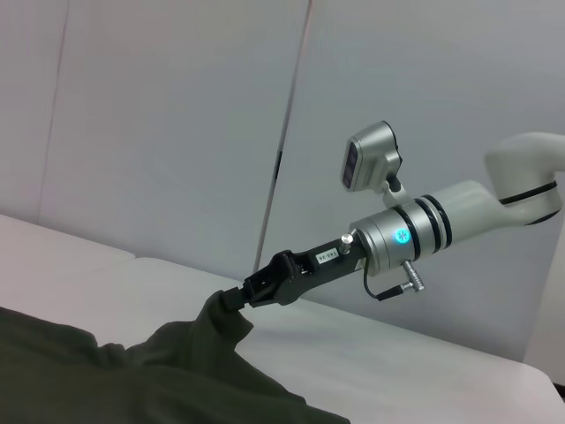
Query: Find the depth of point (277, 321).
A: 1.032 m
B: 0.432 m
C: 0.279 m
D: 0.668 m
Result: D
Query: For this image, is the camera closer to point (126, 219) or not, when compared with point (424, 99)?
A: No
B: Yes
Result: A
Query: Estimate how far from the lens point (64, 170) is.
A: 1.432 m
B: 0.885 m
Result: B
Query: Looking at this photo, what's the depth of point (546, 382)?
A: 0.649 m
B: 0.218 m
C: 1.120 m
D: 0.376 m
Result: A
